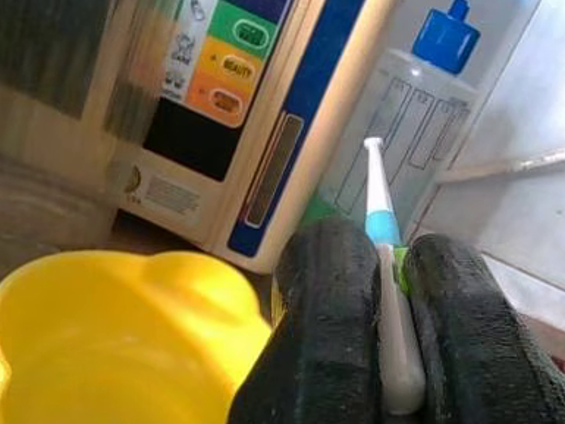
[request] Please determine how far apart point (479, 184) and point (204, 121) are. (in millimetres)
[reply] approximately 271 mm
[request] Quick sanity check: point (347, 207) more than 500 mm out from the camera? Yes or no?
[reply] no
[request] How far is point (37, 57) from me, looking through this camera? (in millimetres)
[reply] approximately 274 mm
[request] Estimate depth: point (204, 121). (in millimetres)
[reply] approximately 329 mm
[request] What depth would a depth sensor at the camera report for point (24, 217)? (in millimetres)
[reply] approximately 303 mm
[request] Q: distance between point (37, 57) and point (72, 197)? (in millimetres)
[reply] approximately 71 mm
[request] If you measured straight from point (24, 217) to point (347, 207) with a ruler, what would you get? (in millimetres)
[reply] approximately 163 mm
